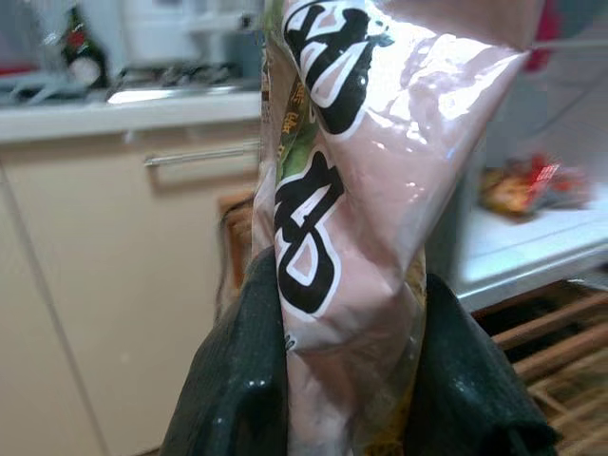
The nearer to the camera, of the surface at (288,362) and the surface at (132,129), is the surface at (288,362).
In camera coordinates, the surface at (41,253) has a depth of 24.3in.
The surface at (427,19) has a depth from the camera of 2.4in.
The surface at (570,193) sits 18.3in from the camera.
Measured point to point, the surface at (132,129) and the surface at (85,390) are 21.0in apart.
A string stretched from the surface at (570,193) to the surface at (288,362) would measure 20.5in.
